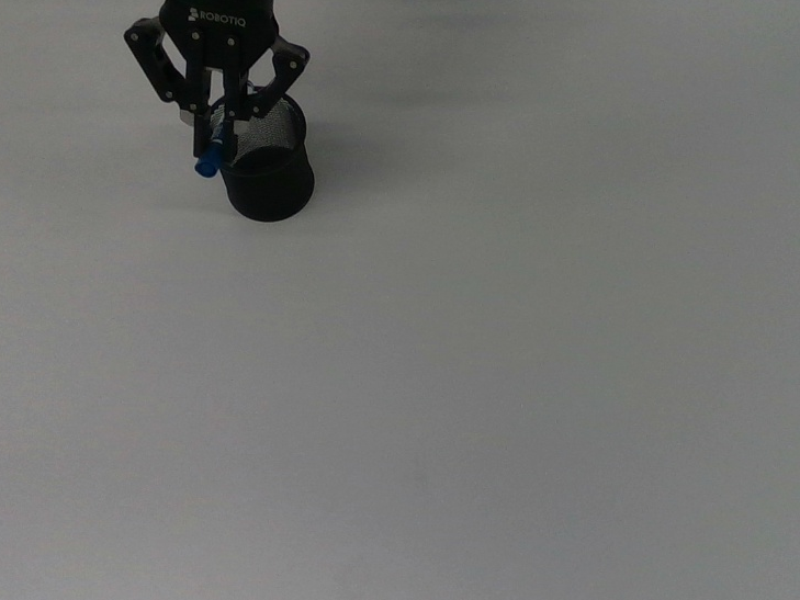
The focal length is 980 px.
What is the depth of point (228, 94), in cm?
73.0
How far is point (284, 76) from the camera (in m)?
0.720
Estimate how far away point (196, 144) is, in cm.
75.2
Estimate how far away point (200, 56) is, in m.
0.710
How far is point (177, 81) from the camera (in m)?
0.740
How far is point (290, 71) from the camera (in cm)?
71.8
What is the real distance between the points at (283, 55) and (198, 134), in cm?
9.4
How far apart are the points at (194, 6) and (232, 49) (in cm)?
4.3
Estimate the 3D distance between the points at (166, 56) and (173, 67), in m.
0.011
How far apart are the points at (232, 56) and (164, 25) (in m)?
0.054
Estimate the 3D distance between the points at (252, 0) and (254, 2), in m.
0.003
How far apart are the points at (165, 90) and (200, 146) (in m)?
0.051
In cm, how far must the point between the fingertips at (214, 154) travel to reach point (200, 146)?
1.5
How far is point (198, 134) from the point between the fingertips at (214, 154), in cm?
2.5
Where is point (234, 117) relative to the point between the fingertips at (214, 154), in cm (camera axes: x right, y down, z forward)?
2.2, -2.5, -2.9
